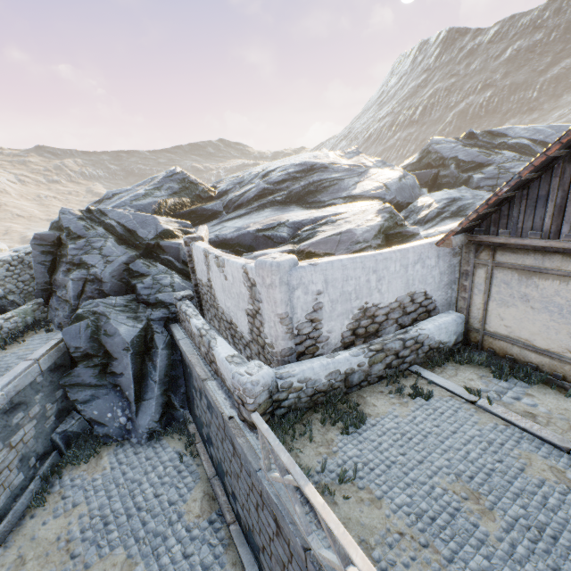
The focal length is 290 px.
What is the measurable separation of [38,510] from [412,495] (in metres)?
10.1

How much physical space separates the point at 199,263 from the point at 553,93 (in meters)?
92.7

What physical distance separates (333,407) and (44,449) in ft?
31.7

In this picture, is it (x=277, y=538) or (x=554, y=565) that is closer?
(x=554, y=565)

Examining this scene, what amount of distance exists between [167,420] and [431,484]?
9.12 m

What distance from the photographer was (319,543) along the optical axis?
12.0 ft

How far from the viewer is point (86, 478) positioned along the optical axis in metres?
8.84

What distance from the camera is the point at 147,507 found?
7.82 metres

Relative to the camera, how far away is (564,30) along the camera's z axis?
6775 centimetres

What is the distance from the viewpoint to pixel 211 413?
8.00m

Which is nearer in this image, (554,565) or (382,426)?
(554,565)

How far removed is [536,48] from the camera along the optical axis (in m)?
70.6

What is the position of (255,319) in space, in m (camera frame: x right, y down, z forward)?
(-0.70, 0.81, 6.73)

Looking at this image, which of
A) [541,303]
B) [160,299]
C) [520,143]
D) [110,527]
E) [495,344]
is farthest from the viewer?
[520,143]

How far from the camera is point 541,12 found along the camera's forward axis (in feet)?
240

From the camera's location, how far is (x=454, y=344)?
295 inches

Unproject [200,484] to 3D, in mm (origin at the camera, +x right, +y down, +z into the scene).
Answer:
(-2467, 5773, 8266)

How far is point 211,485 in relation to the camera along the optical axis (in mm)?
7910

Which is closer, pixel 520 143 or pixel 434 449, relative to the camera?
pixel 434 449

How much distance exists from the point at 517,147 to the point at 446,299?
797 inches

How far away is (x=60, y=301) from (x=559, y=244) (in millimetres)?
16661

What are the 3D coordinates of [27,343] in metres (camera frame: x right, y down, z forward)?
(-9.82, 2.19, 10.86)

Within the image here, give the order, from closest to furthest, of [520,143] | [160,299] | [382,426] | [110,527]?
[382,426], [110,527], [160,299], [520,143]
